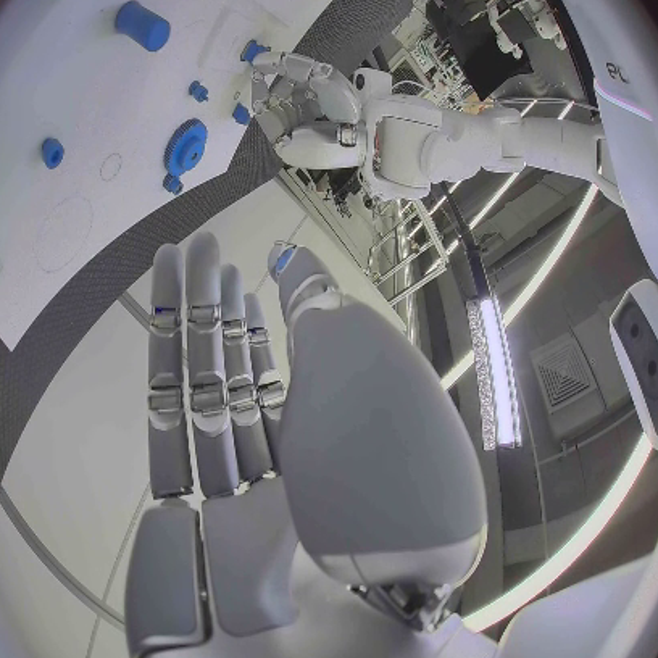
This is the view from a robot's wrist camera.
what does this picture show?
a wide-angle view of a robot's grey hand up close, with another robotic hand near some blue parts on a white table.
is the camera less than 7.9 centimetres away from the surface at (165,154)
No.
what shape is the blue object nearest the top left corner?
a short cylinder
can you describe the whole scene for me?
a large grey robotic hand fills the foreground, seen through a fisheye lens. behind it, a second white robot arm reaches toward a white tabletop with several blue parts scattered on it. the rest is an indoor space with bright strip lights and metal frames.
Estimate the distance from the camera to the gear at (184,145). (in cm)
Approx. 18.2 centimetres.
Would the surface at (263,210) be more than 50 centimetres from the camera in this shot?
Yes.
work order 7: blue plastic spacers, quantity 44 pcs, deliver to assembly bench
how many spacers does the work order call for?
it calls for 44 pcs.
